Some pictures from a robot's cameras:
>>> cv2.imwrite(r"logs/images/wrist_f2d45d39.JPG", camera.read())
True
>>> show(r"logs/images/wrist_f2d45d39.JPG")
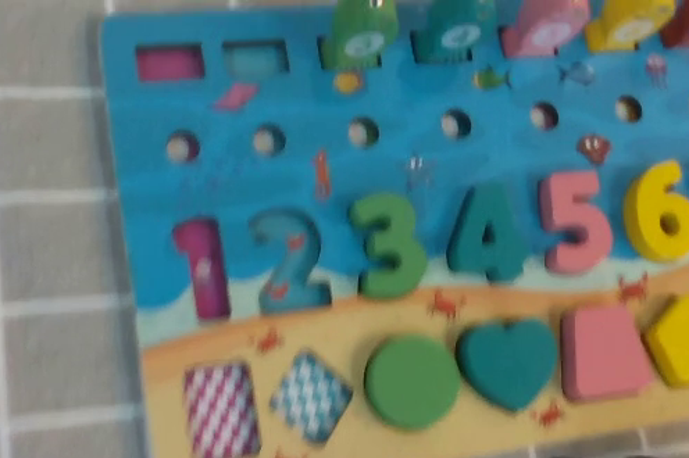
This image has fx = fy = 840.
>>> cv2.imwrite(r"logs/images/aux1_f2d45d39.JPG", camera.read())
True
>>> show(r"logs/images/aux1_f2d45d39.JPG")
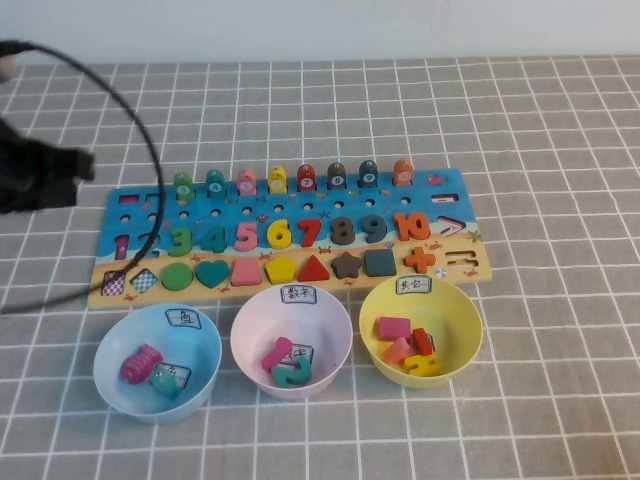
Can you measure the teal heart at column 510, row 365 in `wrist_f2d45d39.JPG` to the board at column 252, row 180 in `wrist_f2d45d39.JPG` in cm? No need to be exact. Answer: Close to 12 cm.
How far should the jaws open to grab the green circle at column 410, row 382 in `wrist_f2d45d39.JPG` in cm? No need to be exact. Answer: About 3 cm.
